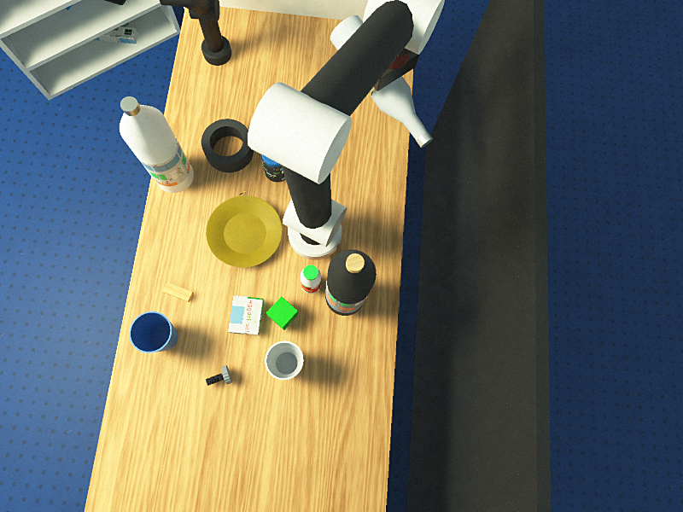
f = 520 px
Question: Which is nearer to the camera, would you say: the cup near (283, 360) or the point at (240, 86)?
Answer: cup near (283, 360)

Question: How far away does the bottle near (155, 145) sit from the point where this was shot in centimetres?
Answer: 99.4

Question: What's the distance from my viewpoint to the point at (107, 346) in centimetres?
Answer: 175.1

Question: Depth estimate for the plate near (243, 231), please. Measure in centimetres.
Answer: 118.8

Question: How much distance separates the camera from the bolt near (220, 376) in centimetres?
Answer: 108.3

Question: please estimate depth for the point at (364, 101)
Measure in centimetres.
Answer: 129.3

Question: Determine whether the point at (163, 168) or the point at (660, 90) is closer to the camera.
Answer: point at (163, 168)

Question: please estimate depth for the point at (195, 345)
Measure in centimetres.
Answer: 112.2

